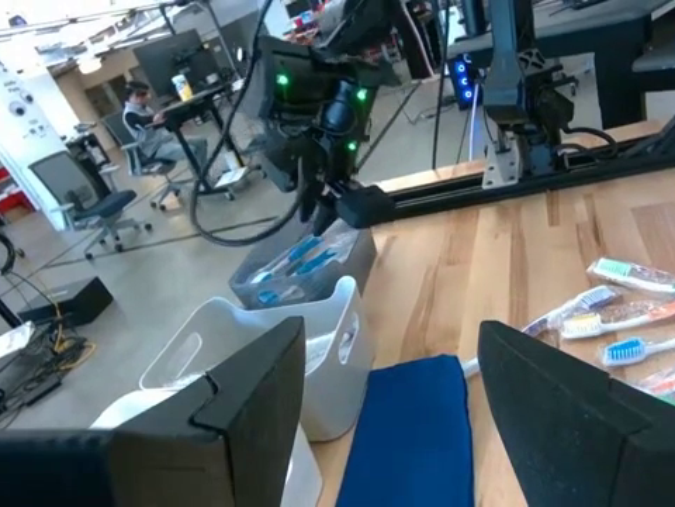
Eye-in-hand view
Q1. Is the spot at pixel <92, 328> further back in the scene than the spot at pixel <657, 157>? Yes or no?
A1. yes

Q2. Please tell me whether the spot at pixel <391, 164> or the spot at pixel <34, 238> is farther from the camera.
A2. That's the spot at pixel <34, 238>.

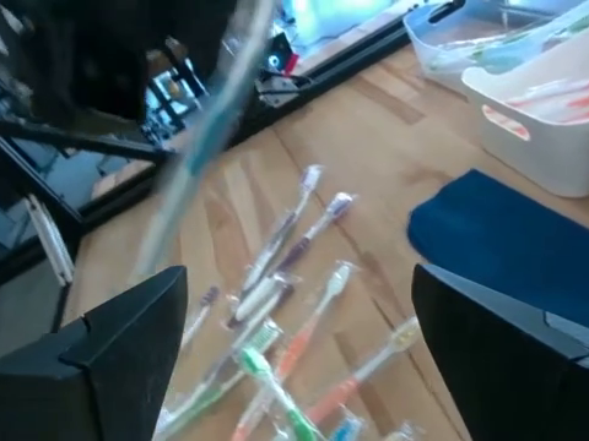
Q3. Is the spot at pixel <465, 358> further back in the scene than the spot at pixel <68, 135>? Yes or no?
A3. no

Q4. Please tell me whether the spot at pixel <76, 250> or the spot at pixel <546, 393> is farther from the camera.
A4. That's the spot at pixel <76, 250>.

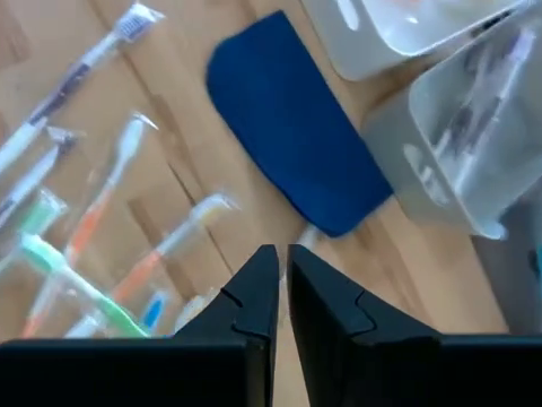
Q5. Is the spot at pixel <529, 61> further back in the scene than the spot at pixel <338, 358>? Yes or no?
A5. yes

Q6. Please tell me whether the spot at pixel <211, 182> or the spot at pixel <385, 285> is farther from the camera.
A6. That's the spot at pixel <385, 285>.

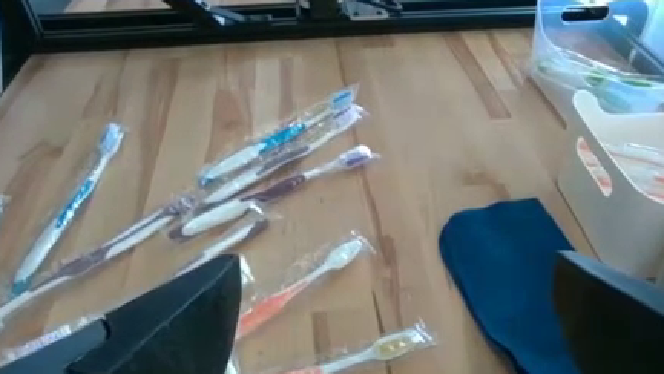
Q7. Is the spot at pixel <161, 8> further back in the scene than the spot at pixel <359, 143>? Yes or no?
A7. yes

Q8. Please tell me whether the spot at pixel <509, 37> or the spot at pixel <318, 235> is farther from the camera.
A8. That's the spot at pixel <509, 37>.

